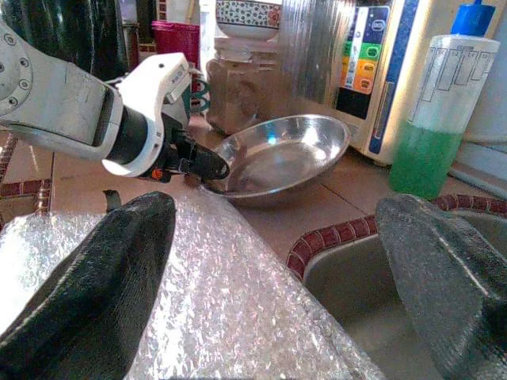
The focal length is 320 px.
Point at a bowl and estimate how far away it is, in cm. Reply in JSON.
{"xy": [242, 19], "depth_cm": 43.8}
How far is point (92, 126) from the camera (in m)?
0.218
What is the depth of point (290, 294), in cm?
19.5
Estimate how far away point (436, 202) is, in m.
0.375
